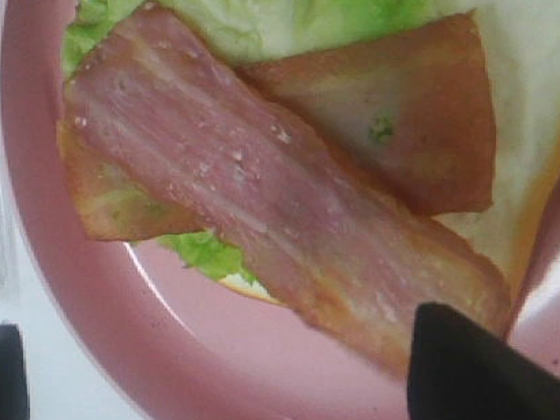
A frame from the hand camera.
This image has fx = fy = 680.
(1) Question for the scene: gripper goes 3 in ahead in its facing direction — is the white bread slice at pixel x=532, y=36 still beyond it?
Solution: Nope.
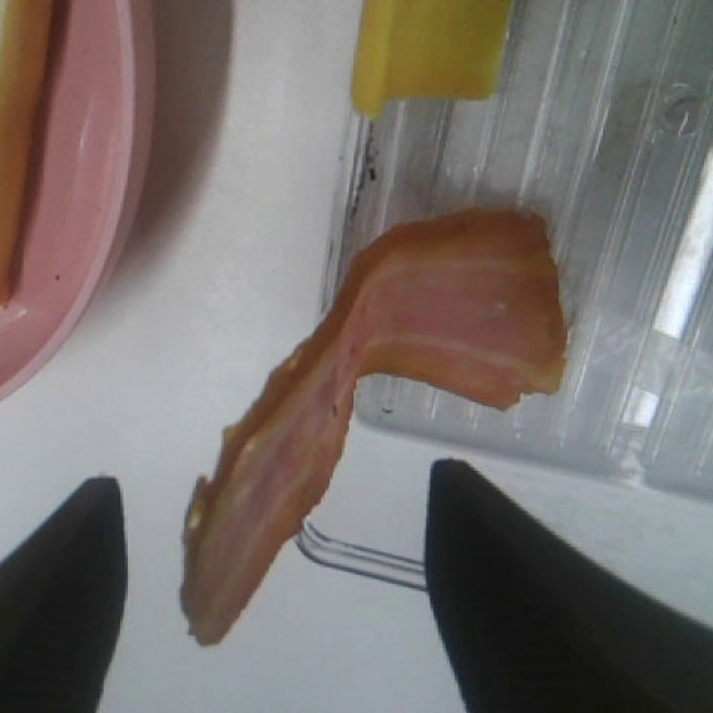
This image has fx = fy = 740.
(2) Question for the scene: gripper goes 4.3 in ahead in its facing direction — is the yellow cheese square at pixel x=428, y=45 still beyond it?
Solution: Nope.
